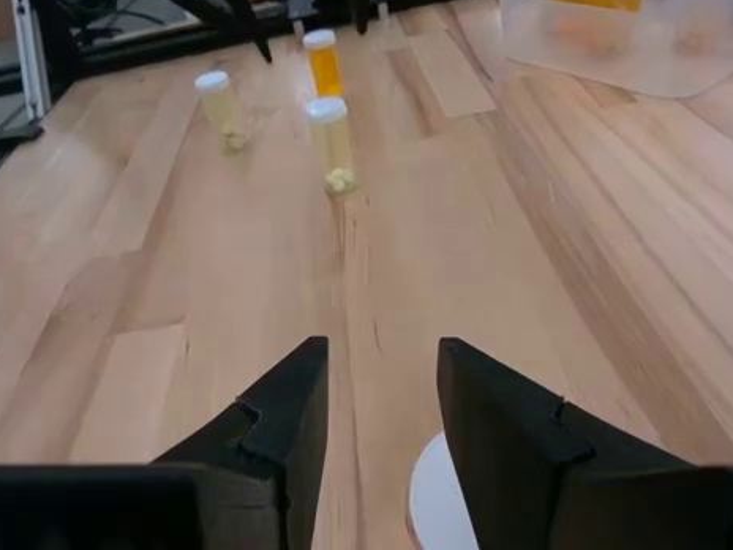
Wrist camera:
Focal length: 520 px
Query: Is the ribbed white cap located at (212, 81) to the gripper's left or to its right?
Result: left
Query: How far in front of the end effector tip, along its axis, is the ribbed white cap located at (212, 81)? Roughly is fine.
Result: 32 centimeters
